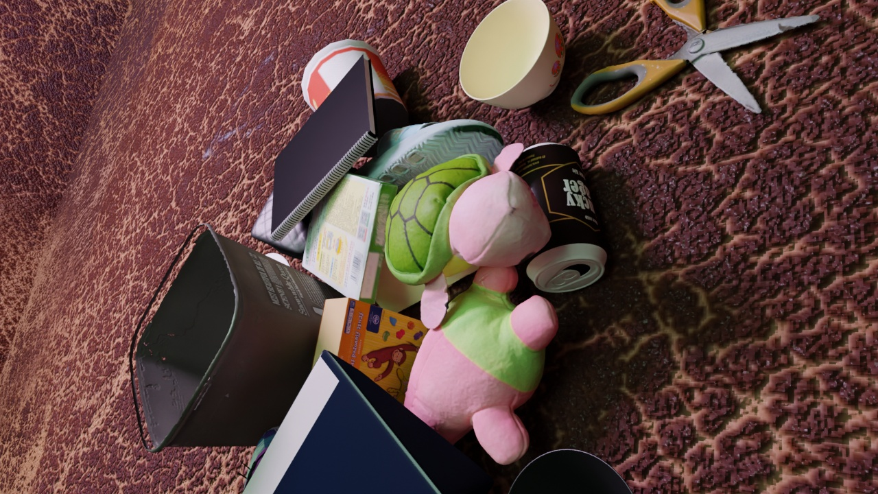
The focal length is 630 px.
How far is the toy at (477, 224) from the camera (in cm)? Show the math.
Endpoints: (392, 274), (529, 187)
Real size: about 14.8 cm
Size in pixels = sqrt((529 - 392)^2 + (274 - 187)^2) = 162 px
Distance = focal length * real size / size in pixels = 630 * 14.8 / 162 = 57.6 cm
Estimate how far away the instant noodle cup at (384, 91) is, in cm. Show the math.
Endpoints: (331, 43), (379, 138)
Real size: about 14.6 cm
Size in pixels = sqrt((379 - 331)^2 + (138 - 43)^2) = 106 px
Distance = focal length * real size / size in pixels = 630 * 14.6 / 106 = 86.8 cm
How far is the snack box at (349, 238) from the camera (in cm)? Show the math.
Endpoints: (359, 175), (337, 291)
Real size: about 13.6 cm
Size in pixels = sqrt((359 - 337)^2 + (291 - 175)^2) = 118 px
Distance = focal length * real size / size in pixels = 630 * 13.6 / 118 = 72.6 cm
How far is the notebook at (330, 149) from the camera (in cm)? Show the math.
Endpoints: (366, 58), (275, 240)
Real size: about 25.0 cm
Size in pixels = sqrt((366 - 275)^2 + (240 - 58)^2) = 203 px
Distance = focal length * real size / size in pixels = 630 * 25.0 / 203 = 77.6 cm
